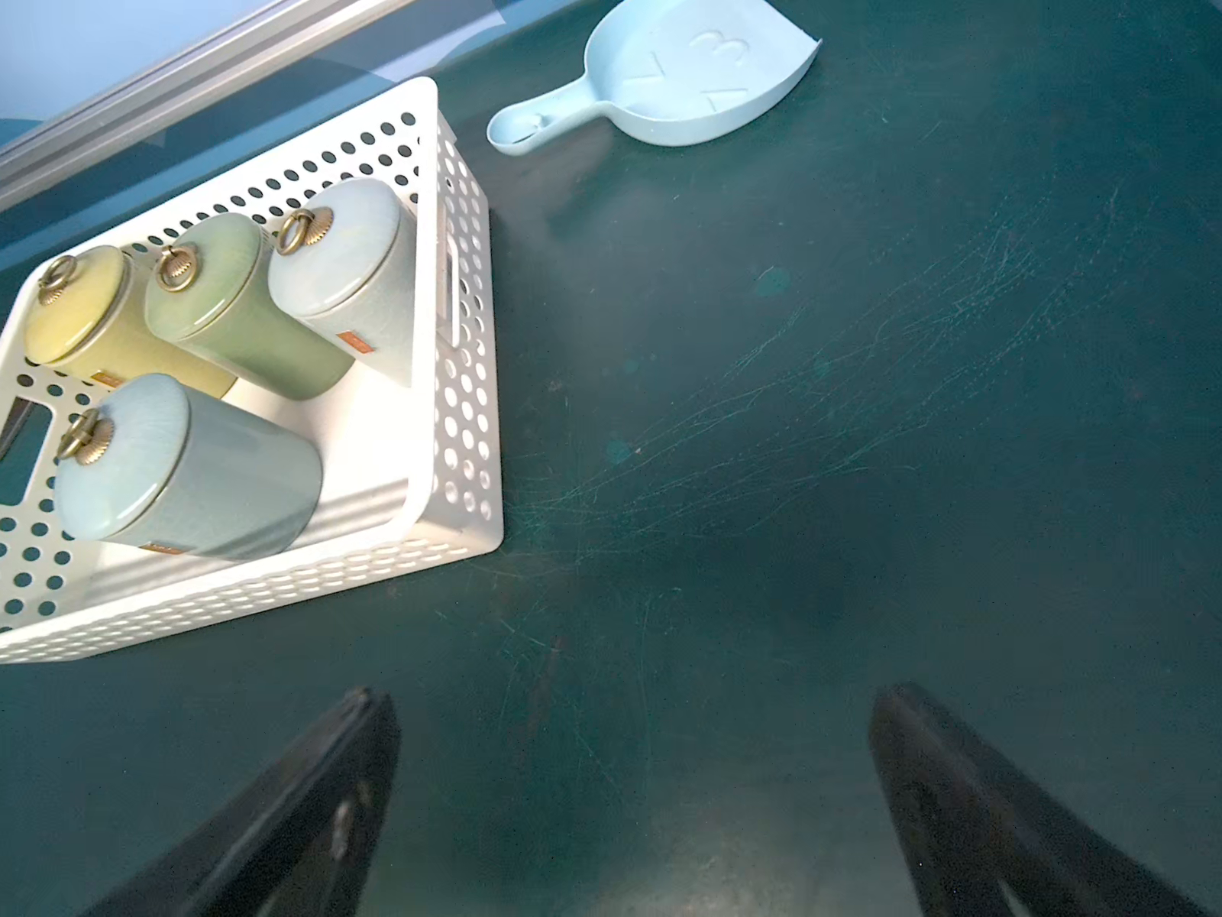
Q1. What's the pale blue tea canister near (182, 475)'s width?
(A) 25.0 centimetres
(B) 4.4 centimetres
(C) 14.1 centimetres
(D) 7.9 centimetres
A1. (D)

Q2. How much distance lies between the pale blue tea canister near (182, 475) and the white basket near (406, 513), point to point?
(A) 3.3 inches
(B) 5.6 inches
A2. (B)

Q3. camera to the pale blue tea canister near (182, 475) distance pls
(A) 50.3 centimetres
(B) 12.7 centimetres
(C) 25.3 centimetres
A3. (C)

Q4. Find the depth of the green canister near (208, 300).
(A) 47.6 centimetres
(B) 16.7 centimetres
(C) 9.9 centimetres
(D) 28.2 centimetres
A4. (D)

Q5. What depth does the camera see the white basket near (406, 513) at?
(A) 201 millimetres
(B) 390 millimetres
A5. (A)

